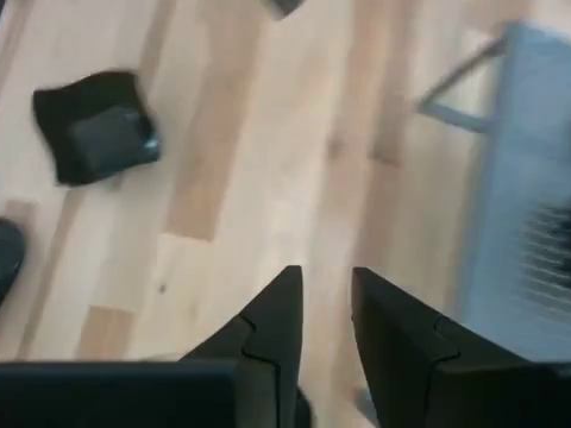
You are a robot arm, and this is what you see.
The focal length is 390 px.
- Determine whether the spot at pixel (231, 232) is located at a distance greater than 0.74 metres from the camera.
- No.
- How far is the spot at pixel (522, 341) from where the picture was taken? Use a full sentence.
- The spot at pixel (522, 341) lies at roughly 24.8 centimetres from the camera.
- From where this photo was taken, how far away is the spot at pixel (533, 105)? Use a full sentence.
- The distance from the camera to the spot at pixel (533, 105) is 27.2 centimetres.
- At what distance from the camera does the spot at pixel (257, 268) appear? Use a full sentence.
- From where the picture was taken, the spot at pixel (257, 268) is about 36.0 centimetres away.
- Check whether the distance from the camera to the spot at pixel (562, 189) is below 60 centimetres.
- Yes.
